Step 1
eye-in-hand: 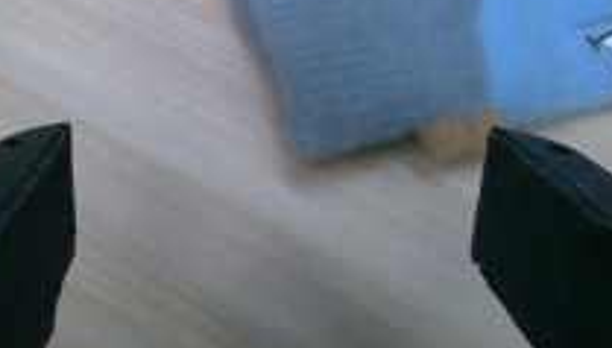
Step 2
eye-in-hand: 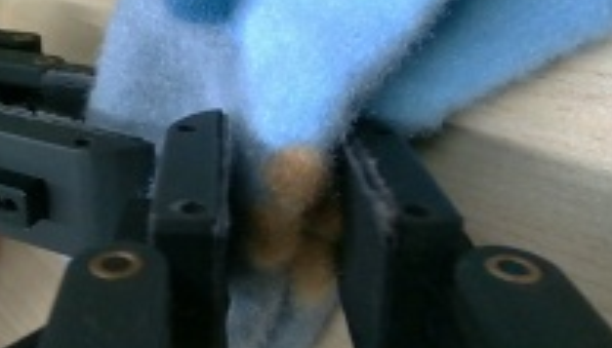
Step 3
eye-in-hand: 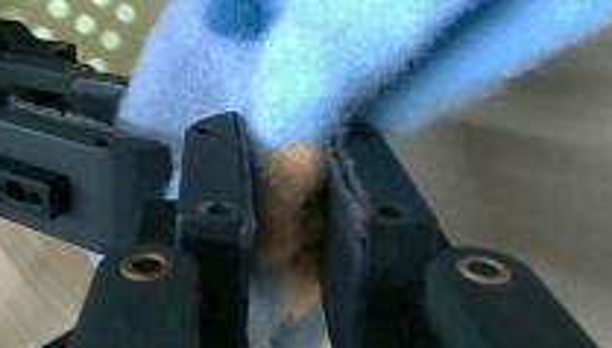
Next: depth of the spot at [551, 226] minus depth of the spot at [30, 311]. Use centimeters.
-13.6
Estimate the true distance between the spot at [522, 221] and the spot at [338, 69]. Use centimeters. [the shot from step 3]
9.6
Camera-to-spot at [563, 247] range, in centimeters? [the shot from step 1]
8.4
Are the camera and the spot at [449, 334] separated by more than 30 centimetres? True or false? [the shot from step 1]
False.
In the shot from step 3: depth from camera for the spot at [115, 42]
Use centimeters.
29.4
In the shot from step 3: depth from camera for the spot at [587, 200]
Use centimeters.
16.0
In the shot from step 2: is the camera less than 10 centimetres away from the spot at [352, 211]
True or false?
True.
